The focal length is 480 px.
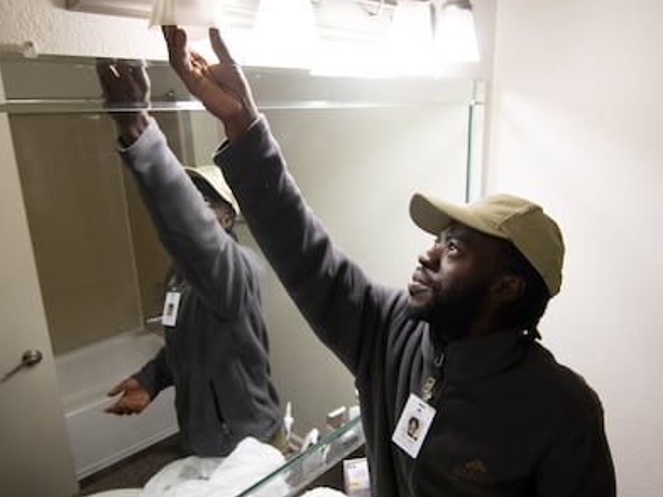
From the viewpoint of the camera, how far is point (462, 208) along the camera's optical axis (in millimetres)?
753

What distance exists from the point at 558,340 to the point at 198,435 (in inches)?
43.0

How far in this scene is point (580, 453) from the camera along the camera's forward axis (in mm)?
715

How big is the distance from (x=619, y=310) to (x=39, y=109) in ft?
4.57

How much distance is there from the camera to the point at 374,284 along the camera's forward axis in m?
0.87

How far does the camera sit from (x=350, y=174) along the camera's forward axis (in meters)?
1.21

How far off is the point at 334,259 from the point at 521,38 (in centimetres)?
95

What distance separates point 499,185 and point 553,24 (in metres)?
0.43

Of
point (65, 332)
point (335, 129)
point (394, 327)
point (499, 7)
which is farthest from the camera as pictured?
point (499, 7)

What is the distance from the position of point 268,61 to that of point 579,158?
885 millimetres

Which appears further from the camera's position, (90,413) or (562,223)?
(562,223)

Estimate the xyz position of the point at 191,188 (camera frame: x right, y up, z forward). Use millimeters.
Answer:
(-232, 98, 784)

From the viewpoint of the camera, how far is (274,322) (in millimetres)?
1001

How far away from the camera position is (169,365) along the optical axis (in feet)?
2.64

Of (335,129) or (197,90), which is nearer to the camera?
(197,90)

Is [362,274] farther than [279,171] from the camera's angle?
Yes

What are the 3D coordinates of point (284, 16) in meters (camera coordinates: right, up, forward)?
(-0.08, 0.37, 0.78)

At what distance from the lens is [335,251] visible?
2.66ft

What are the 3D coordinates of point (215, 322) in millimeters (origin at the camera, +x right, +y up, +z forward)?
(-215, -136, 874)

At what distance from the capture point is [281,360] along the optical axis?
103cm

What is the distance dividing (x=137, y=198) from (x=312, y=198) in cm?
46

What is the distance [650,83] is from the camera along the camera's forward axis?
1.18m

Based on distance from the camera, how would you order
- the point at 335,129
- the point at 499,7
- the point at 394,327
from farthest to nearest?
the point at 499,7
the point at 335,129
the point at 394,327
